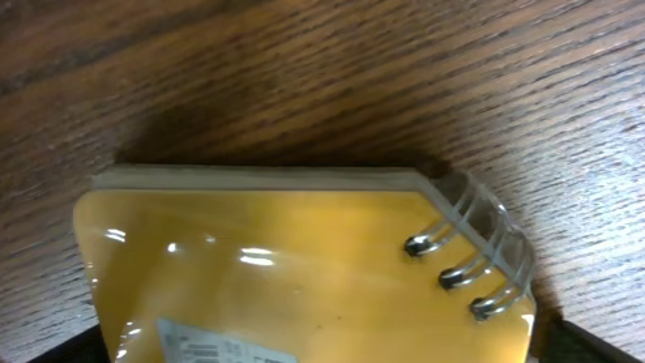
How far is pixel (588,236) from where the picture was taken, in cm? 8.3 cm
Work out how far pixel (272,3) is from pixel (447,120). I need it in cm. 3.6 cm
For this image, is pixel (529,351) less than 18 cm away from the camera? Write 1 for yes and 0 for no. 1
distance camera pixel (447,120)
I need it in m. 0.076 m
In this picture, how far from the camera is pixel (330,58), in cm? 7.3 cm
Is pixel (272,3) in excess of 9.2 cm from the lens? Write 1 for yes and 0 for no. 0
